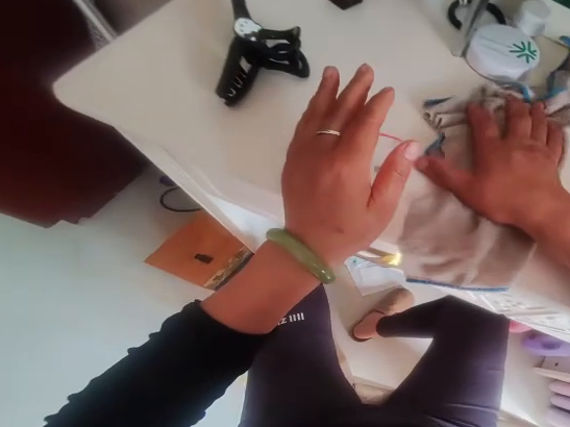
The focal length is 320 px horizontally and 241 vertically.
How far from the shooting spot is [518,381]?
29.15 inches

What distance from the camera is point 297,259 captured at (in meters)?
0.230

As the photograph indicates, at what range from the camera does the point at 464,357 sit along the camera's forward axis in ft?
1.356

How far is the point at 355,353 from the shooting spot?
0.829 meters

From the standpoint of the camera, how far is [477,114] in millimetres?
295

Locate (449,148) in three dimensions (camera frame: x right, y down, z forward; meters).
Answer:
(0.146, -0.081, 0.292)

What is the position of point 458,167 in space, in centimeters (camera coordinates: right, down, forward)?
(14.9, -5.8, 27.6)

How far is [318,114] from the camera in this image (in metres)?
0.252

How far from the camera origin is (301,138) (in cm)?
25.6

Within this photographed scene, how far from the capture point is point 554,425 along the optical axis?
1.980ft

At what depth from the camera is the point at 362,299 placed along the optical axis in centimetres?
89.8

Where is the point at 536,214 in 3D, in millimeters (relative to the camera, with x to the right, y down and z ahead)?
(182, -7, 206)
